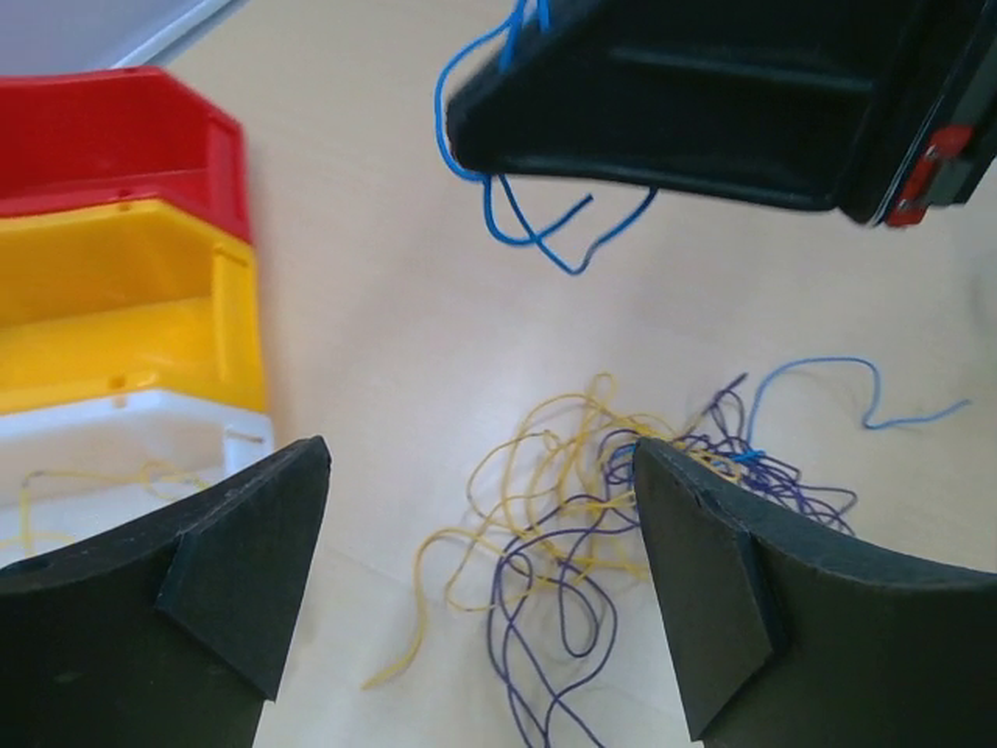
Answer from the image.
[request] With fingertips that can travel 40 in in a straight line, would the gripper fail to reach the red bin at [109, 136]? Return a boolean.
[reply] false
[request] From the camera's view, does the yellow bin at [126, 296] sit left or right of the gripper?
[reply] left
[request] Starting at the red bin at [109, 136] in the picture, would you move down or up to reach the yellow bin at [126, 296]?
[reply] down
